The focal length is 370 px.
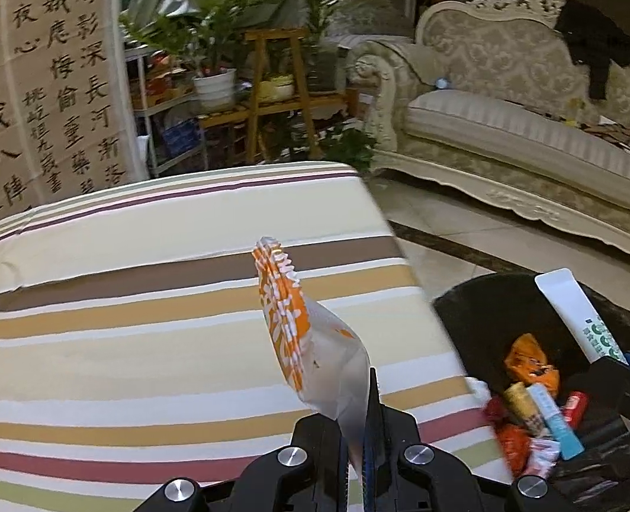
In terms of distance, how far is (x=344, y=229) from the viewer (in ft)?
0.984

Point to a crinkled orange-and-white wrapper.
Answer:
[305,335]

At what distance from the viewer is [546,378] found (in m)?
0.323

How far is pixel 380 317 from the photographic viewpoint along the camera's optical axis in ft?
0.716

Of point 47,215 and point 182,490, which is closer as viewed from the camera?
point 182,490

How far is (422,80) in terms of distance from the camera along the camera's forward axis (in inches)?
59.79

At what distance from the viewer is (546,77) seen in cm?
148.4

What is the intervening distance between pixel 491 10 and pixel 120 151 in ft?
6.717

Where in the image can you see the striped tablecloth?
(54, 347)

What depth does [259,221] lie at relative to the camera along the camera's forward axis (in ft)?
1.030

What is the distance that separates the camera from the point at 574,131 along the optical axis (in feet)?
3.835

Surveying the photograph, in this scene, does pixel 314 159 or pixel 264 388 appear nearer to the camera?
pixel 264 388

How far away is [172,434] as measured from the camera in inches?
6.22

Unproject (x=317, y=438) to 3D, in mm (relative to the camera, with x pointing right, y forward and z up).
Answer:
(0, 82, -45)

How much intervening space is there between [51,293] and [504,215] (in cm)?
169.5

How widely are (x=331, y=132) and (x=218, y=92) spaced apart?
0.588 metres

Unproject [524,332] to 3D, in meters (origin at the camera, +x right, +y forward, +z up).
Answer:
(0.250, 0.374, -0.087)

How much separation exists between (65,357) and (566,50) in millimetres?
2241

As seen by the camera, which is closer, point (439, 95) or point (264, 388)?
point (264, 388)
